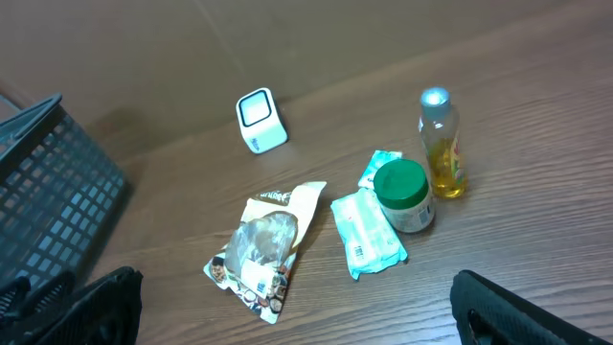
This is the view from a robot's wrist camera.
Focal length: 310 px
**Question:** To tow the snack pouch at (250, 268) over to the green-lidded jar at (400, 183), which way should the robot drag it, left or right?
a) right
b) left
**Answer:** a

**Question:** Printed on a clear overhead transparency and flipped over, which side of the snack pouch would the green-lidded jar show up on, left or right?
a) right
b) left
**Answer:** b

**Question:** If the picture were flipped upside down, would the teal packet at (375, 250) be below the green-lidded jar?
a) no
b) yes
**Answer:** a

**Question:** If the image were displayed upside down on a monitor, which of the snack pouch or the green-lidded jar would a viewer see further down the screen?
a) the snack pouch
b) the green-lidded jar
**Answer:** b

